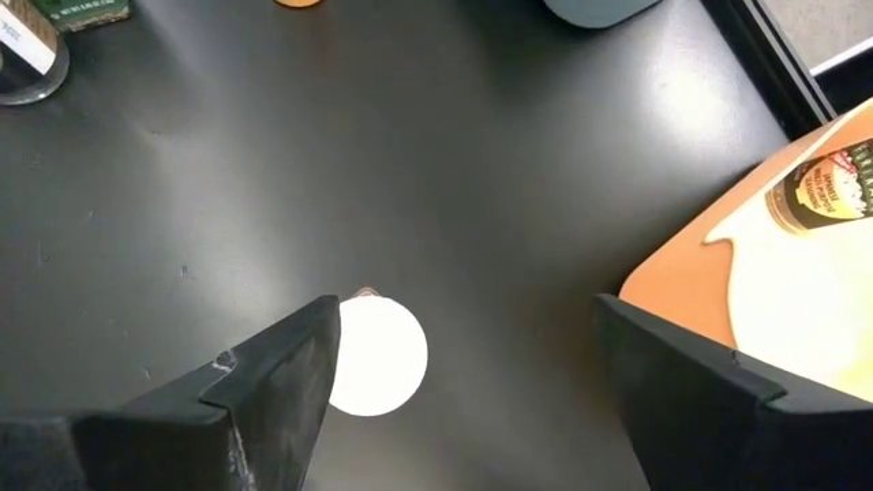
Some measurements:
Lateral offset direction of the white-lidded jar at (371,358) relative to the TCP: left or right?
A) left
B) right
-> A)
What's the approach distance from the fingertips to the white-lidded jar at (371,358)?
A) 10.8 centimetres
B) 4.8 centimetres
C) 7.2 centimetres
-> B)
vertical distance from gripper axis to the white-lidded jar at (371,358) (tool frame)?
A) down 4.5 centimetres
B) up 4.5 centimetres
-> A)
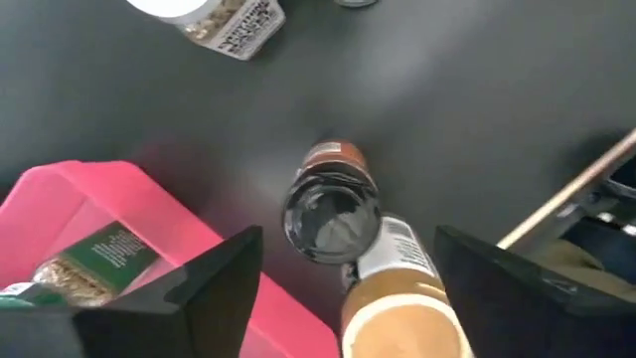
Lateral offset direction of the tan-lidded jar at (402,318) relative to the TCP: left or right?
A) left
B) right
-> B)
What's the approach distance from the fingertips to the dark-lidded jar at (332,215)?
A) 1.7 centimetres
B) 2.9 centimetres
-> B)
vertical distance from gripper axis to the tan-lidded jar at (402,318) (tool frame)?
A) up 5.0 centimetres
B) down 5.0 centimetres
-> B)
